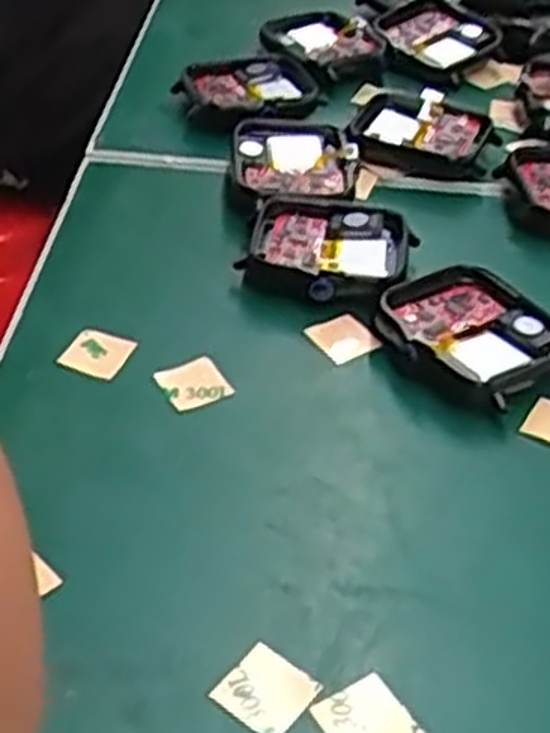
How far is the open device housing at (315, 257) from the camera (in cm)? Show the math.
Edge pixels: (250, 238), (408, 263)
Real size ≈ 4.5 cm
Size in the image = sqrt((408 - 250)^2 + (263 - 238)^2) = 160 px
Focal length ≈ 1030 px
Depth = focal length * real size / size in the image = 1030 * 4.5 / 160 = 29.0 cm
